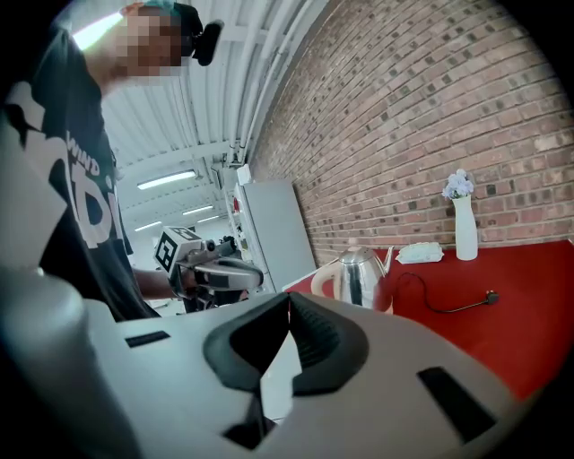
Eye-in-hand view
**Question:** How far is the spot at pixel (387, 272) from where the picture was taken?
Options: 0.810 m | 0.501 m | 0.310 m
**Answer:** 0.310 m

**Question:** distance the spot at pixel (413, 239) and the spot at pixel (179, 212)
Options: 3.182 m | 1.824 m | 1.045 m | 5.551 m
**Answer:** 5.551 m

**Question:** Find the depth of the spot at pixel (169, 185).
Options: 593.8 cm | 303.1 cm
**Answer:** 303.1 cm

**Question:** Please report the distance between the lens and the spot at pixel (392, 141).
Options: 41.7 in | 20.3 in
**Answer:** 20.3 in

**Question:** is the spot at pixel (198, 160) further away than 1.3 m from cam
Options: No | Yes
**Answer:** Yes

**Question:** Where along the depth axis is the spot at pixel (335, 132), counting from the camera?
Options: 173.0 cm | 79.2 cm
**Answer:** 79.2 cm

